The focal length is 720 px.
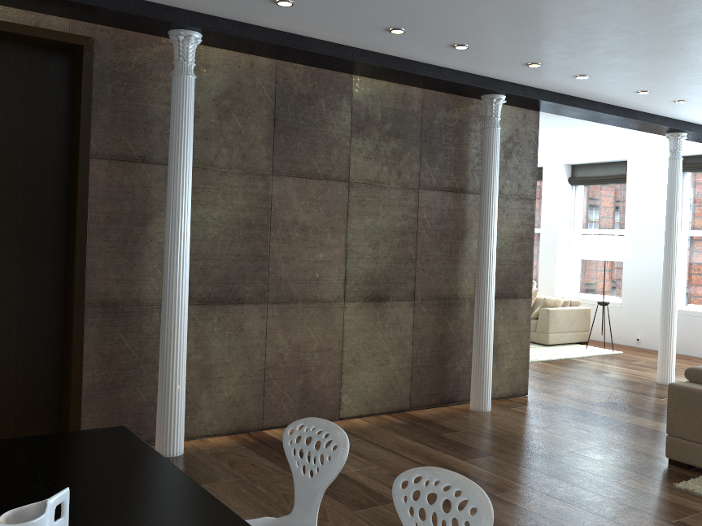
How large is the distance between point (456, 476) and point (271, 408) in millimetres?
3706

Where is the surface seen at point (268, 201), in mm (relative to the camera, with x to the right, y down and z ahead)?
(-645, -482, 5619)

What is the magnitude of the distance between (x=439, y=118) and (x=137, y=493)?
16.3 ft

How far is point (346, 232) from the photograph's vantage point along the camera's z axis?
19.8 ft

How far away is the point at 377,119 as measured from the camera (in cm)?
615

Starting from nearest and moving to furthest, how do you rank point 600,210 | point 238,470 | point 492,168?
point 238,470 < point 492,168 < point 600,210

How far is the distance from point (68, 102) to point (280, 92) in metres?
1.55

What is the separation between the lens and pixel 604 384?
8097mm

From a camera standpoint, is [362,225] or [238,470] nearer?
[238,470]

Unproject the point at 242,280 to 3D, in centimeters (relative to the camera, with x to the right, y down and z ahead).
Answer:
(-83, 14, 554)

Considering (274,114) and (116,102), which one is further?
(274,114)

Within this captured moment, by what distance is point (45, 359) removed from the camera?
500cm

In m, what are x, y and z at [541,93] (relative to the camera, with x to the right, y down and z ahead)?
(1.77, -1.58, 6.65)

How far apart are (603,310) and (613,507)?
695 centimetres

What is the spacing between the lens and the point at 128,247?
5041mm

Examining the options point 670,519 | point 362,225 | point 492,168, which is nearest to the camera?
point 670,519

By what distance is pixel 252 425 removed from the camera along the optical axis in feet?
18.5

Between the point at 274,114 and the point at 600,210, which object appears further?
the point at 600,210

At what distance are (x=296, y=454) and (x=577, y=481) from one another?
2.69 metres

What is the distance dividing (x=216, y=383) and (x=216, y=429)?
1.15 ft

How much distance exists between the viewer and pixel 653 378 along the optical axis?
28.3 ft

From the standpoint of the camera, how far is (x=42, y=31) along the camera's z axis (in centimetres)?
465

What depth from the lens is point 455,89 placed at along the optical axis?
6.37 m
